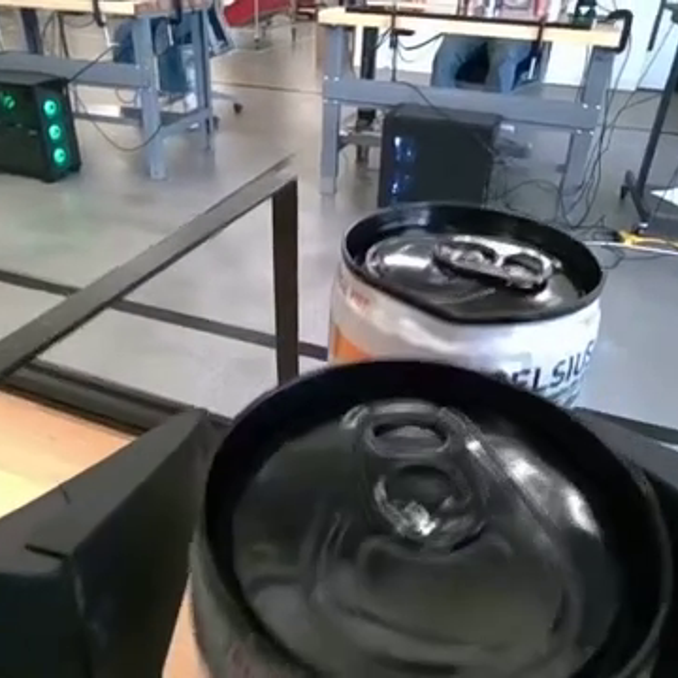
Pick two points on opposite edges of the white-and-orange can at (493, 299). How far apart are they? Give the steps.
True size ≈ 5.5 cm
Opposite edges: (337, 271), (602, 320)
Size in pixels = √((602 - 337)² + (320 - 271)²) = 269 px
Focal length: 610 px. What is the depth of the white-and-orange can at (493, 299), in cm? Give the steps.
Distance = focal length · true size / size in pixels = 610 · 5.5 / 269 = 12.5 cm
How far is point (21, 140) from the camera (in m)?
2.917
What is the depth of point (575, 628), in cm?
7.3
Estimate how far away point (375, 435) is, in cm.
9.1
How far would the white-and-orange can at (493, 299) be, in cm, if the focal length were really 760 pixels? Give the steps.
Distance = focal length · true size / size in pixels = 760 · 5.5 / 269 = 15.5 cm
